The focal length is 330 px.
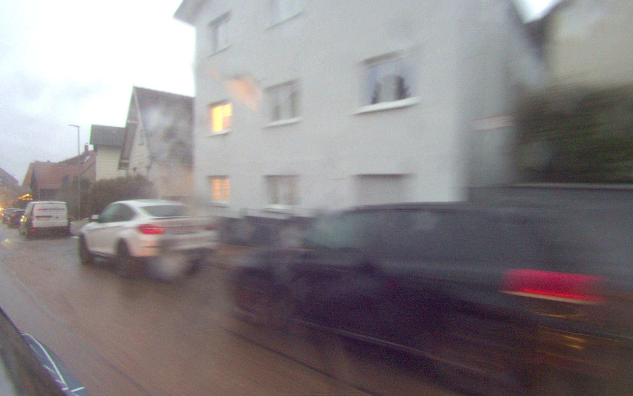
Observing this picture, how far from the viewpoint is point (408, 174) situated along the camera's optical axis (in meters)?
7.13

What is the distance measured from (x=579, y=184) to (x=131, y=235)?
7638 mm

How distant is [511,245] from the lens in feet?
7.85

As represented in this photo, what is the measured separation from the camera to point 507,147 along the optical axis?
29.3 ft

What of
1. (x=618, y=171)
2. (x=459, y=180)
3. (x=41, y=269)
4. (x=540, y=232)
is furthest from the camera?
(x=41, y=269)

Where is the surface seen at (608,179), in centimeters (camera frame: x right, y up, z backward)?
(441, 25, -489)

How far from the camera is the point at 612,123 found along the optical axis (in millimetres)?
4446

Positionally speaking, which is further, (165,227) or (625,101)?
(165,227)

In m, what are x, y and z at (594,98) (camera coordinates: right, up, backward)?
(4.01, 1.36, -4.66)

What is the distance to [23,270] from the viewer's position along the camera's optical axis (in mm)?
7916

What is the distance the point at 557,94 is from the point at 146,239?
730 centimetres

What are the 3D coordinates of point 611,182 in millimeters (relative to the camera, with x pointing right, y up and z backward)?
(4150, 195, -4550)

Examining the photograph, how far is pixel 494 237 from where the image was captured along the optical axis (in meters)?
2.49

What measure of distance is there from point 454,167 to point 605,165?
221 centimetres

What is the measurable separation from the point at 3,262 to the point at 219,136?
23.2 feet

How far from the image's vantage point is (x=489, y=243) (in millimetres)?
2597

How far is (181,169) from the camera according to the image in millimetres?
18879

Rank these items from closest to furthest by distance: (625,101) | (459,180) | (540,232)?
(540,232) < (625,101) < (459,180)

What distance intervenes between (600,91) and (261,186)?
26.3 ft

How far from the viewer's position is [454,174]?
250 inches

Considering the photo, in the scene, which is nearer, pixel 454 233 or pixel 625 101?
pixel 454 233

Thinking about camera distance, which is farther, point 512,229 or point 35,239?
point 35,239

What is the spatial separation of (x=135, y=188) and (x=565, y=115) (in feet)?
58.1
